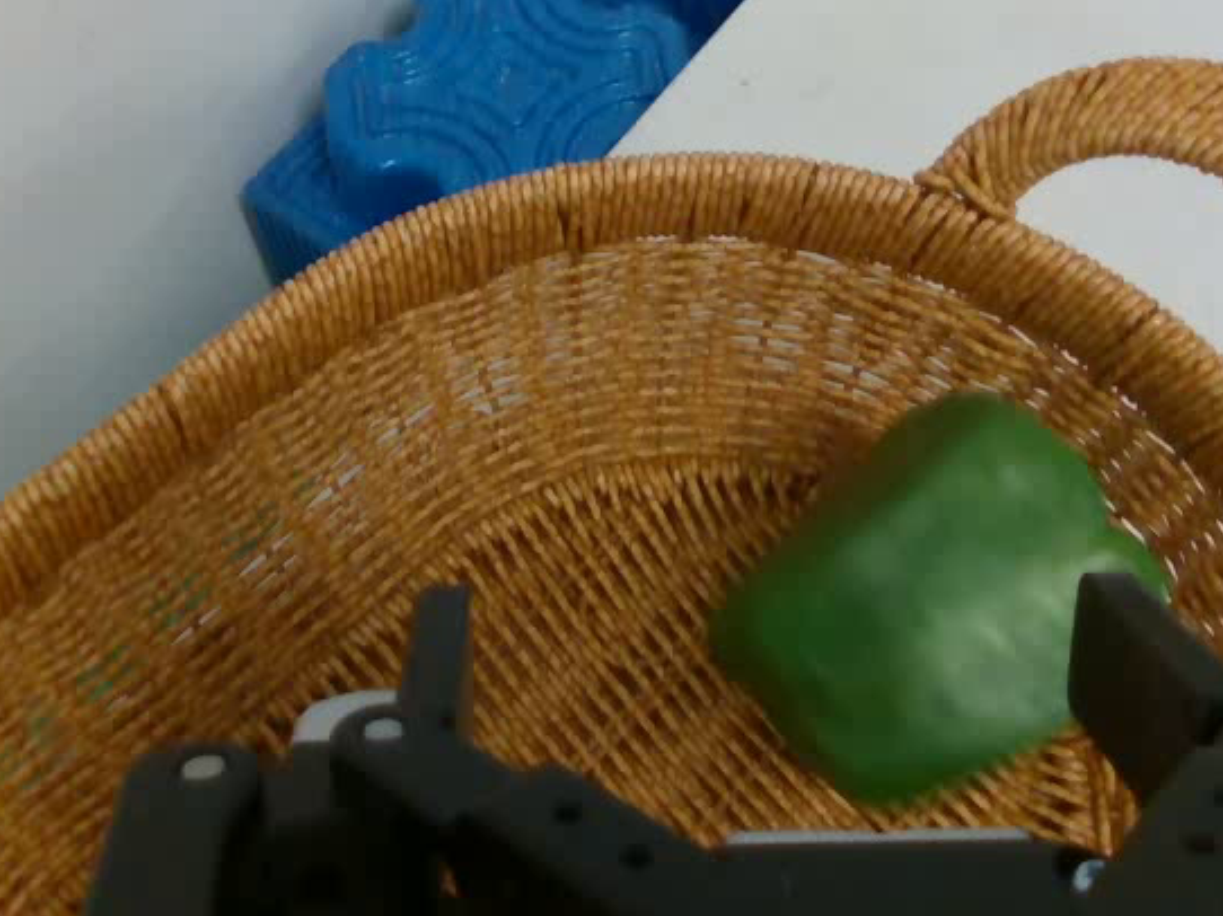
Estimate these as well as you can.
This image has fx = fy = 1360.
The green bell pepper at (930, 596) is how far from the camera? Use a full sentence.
Relative to the camera, the green bell pepper at (930, 596) sits at a depth of 25.7 cm.
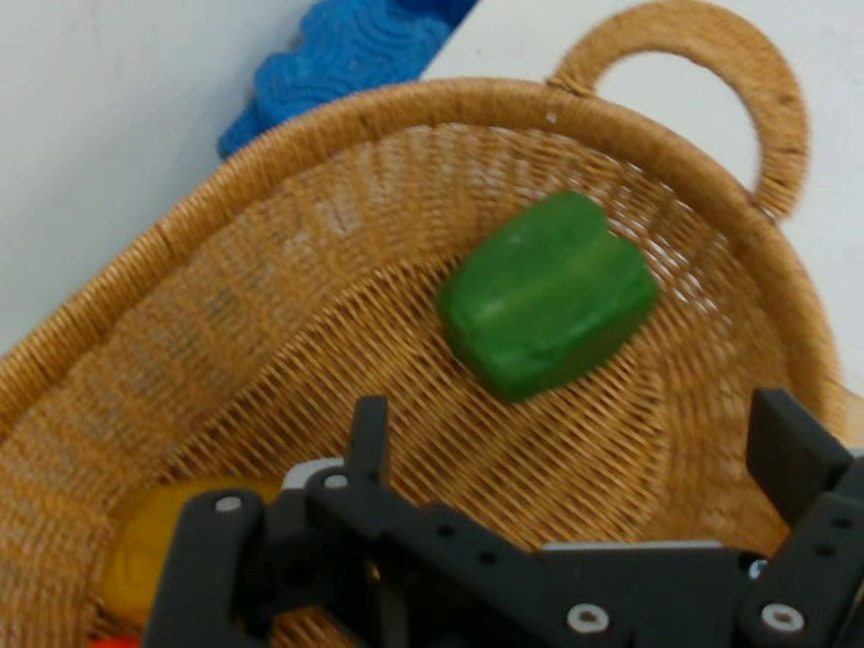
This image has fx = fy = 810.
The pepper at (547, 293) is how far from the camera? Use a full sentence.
Relative to the camera, the pepper at (547, 293) sits at a depth of 29.9 cm.
